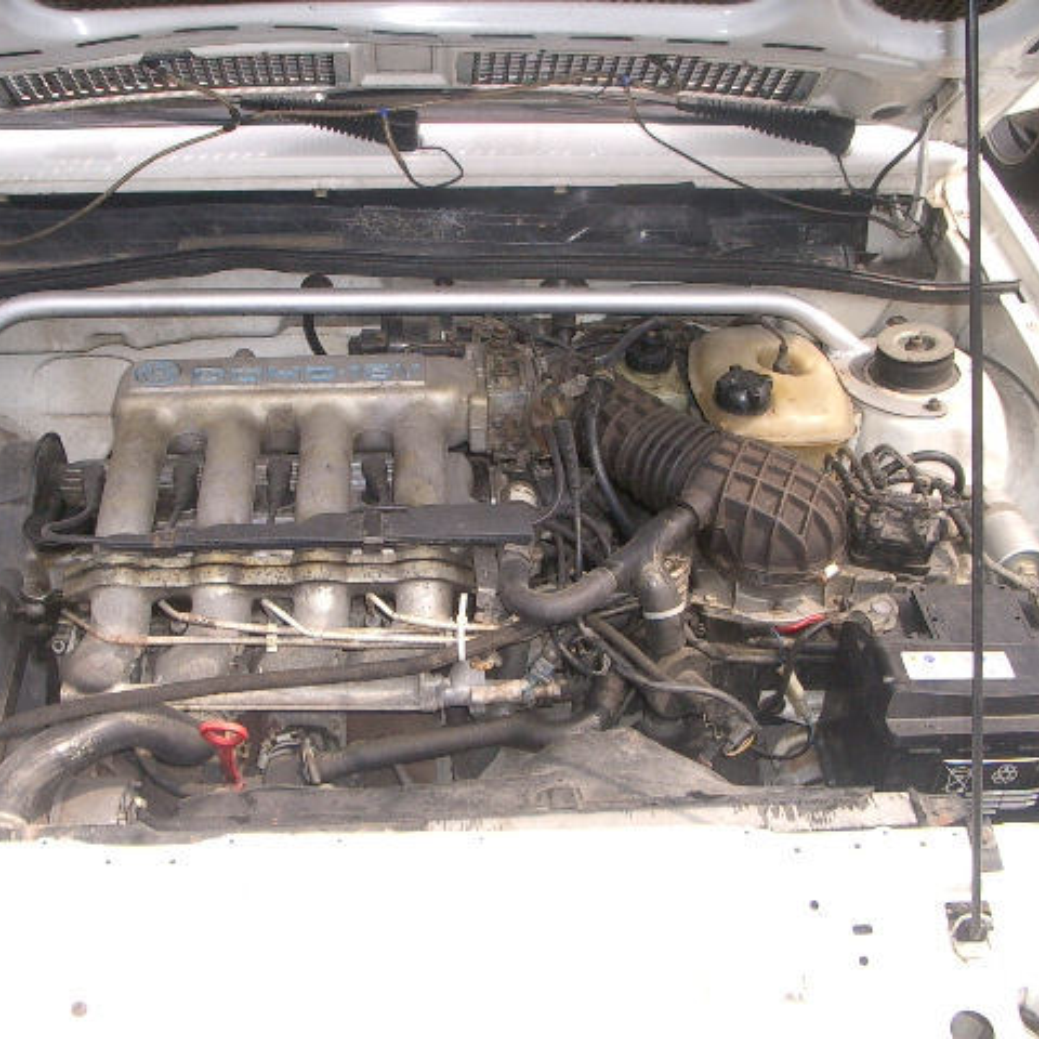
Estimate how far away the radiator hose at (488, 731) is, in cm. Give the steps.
Opposite edges: (308, 782), (627, 694)
Actual size ≈ 30.3 cm
Apparent size = √((627 − 308)² + (782 − 694)²) = 331 px
Focal length ≈ 1400 px
Distance from the camera = focal length × actual size ÷ apparent size = 1400 × 30.3 ÷ 331 = 128.2 cm
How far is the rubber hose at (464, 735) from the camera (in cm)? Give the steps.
Opposite edges: (306, 780), (626, 693)
Actual size ≈ 30.4 cm
Apparent size = √((626 − 306)² + (780 − 693)²) = 332 px
Distance from the camera = focal length × actual size ÷ apparent size = 1400 × 30.4 ÷ 332 = 128.2 cm
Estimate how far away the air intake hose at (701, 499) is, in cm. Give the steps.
Opposite edges: (506, 547), (845, 545)
Actual size ≈ 32.5 cm
Apparent size = √((845 − 506)² + (547 − 545)²) = 339 px
Distance from the camera = focal length × actual size ÷ apparent size = 1400 × 32.5 ÷ 339 = 134.2 cm
